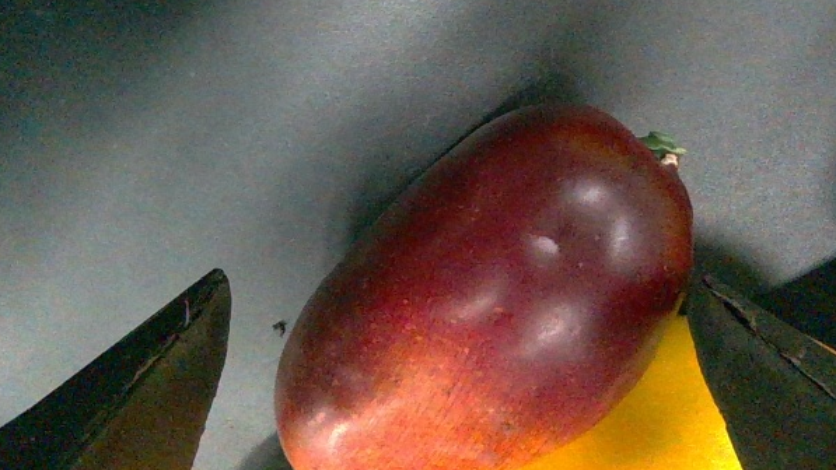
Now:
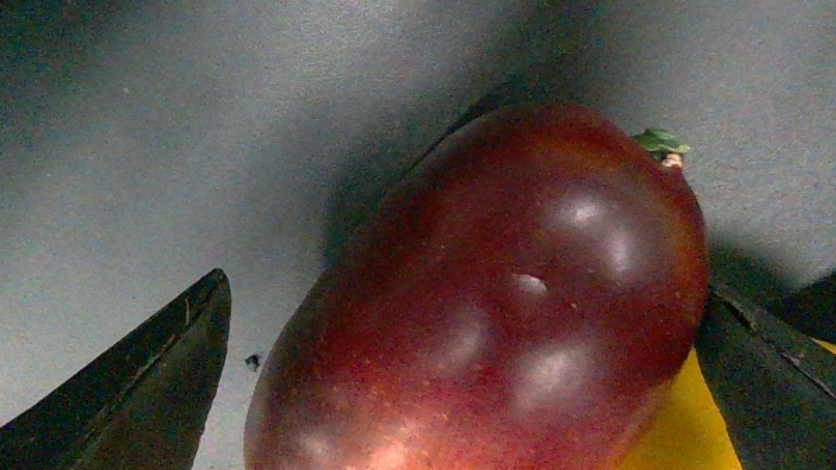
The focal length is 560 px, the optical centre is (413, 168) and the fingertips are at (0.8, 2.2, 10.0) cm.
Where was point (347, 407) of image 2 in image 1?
[383, 341]
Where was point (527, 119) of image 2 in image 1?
[549, 114]
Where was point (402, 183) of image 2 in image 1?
[442, 161]
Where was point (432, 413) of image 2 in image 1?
[455, 347]
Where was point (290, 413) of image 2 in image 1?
[329, 348]
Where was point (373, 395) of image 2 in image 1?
[406, 330]
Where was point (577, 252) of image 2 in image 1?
[586, 222]
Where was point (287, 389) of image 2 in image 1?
[328, 327]
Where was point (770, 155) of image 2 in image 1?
[754, 164]
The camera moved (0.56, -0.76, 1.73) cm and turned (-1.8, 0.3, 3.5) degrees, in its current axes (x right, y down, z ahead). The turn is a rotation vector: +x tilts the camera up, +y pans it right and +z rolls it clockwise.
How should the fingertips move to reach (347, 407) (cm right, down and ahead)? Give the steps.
Match in image 1: (383, 341)
Lens distortion: small
With the camera's turn undone = (383, 341) rotated by (1.8, -0.3, -3.5) degrees = (390, 324)
Disparity in y = 324 − 407 = -83 px
Pixels from centre = 324 − 168 = 156 px
Depth = (focal length × move down − pixels from centre × move ahead) ÷ disparity = (560 × (-0.76) − 156 × 1.73) ÷ (-83) = (-425.6 − 269.88) ÷ (-83) = -695.48 ÷ (-83) = 8.4 cm
Right of the camera = (x − centre x) × depth ÷ focal length = (347 − 413) × 8.4 ÷ 560 = -1.0 cm
Down from the camera = (y − centre y) × depth ÷ focal length = (407 − 168) × 8.4 ÷ 560 = 3.6 cm
Offset = (right, down, depth) − fingertips = (-1.0, 3.6, 8.4) − (0.8, 2.2, 10.0) = (-1.8, 1.4, -1.6) cm
Between the fingers? yes
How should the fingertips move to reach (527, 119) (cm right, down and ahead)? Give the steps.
Match in image 1: (549, 114)
Lens distortion: small
With the camera's turn undone = (549, 114) rotated by (1.8, -0.3, -3.5) degrees = (542, 88)
Disparity in y = 88 − 119 = -31 px
Pixels from centre = 88 − 168 = -80 px
Depth = (focal length × move down − pixels from centre × move ahead) ÷ disparity = (560 × (-0.76) − (-80) × 1.73) ÷ (-31) = (-425.6 − (-138.4)) ÷ (-31) = -287.2 ÷ (-31) = 9.3 cm
Right of the camera = (x − centre x) × depth ÷ focal length = (527 − 413) × 9.3 ÷ 560 = 1.9 cm
Down from the camera = (y − centre y) × depth ÷ focal length = (119 − 168) × 9.3 ÷ 560 = -0.8 cm
Offset = (right, down, depth) − fingertips = (1.9, -0.8, 9.3) − (0.8, 2.2, 10.0) = (1.1, -3.0, -0.7) cm
Between the fingers? no
